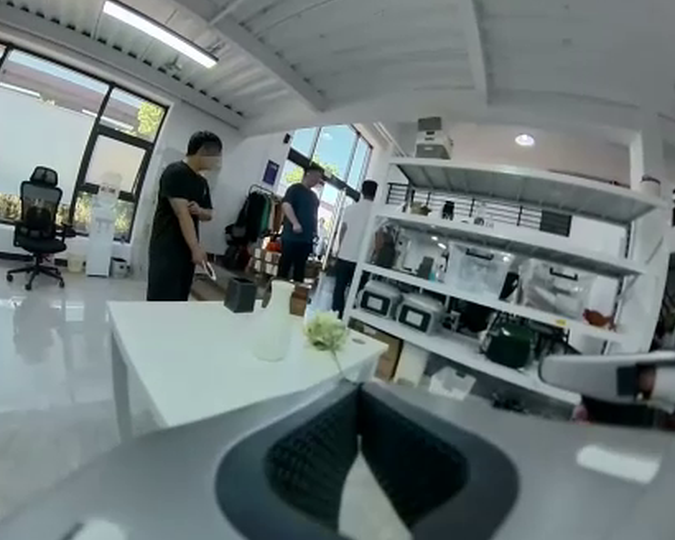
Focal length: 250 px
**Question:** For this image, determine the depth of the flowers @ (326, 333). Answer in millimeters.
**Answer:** 766 millimeters.

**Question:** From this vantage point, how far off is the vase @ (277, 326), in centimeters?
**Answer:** I'd say 61.9 centimeters.

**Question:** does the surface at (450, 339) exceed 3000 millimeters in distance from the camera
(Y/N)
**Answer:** N

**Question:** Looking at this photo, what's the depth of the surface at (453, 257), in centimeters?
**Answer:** I'd say 145.2 centimeters.

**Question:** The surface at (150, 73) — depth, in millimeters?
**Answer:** Maybe 2310 millimeters.

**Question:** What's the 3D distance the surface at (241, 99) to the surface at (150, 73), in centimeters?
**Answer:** I get 132.2 centimeters.

